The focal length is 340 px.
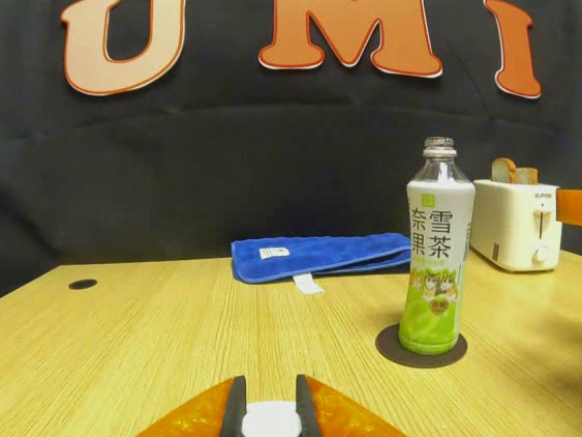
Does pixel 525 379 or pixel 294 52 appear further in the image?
pixel 294 52

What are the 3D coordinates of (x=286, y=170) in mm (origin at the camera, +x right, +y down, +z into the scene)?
(-7, -101, 606)

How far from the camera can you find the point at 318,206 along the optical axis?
629mm

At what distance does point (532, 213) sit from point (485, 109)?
0.936ft

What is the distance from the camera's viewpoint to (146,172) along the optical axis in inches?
23.23

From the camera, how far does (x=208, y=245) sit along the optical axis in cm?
64.8

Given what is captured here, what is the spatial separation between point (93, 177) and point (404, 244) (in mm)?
604

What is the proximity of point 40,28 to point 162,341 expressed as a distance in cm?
76.7

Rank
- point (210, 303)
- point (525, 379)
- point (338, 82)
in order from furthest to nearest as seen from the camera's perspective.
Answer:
1. point (338, 82)
2. point (210, 303)
3. point (525, 379)

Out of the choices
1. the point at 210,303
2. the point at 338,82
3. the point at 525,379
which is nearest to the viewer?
the point at 525,379

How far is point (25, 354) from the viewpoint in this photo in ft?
0.846

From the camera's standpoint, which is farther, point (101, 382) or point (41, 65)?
point (41, 65)

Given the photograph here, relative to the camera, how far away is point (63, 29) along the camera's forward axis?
46.7 cm

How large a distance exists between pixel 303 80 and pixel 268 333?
0.483 metres

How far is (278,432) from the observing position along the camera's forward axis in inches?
3.79

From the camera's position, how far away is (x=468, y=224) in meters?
0.256

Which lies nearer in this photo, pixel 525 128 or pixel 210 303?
pixel 210 303

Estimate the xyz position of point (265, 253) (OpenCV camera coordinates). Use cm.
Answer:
(-4.7, 7.2, 60.3)

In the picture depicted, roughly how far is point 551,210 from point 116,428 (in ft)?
2.107

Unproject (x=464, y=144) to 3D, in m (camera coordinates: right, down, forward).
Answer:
(0.359, -0.177, 0.601)

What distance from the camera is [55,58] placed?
483 mm

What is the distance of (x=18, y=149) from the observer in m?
0.505

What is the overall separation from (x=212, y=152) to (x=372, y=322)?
431 mm
